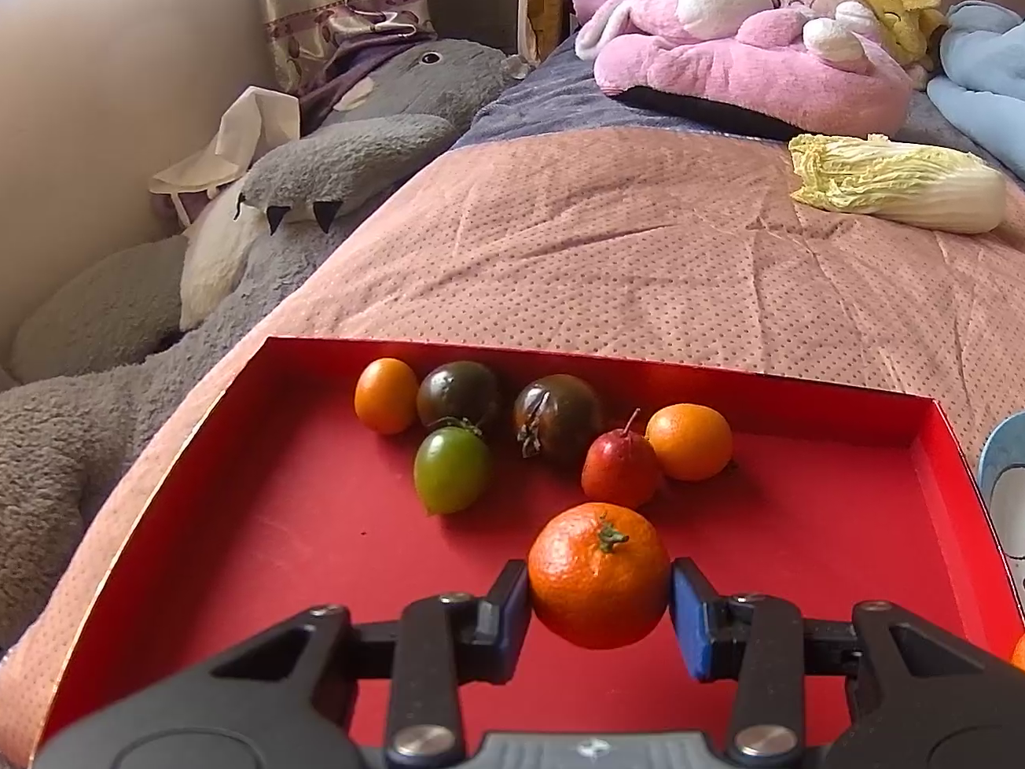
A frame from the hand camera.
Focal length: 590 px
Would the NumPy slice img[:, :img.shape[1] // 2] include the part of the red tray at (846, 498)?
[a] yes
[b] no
[b] no
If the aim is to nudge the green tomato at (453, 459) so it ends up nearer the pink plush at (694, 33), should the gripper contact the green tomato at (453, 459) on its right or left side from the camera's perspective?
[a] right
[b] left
[b] left
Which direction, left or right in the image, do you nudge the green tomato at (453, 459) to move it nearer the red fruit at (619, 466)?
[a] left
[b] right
[b] right
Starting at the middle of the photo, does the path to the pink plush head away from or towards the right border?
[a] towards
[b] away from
[a] towards
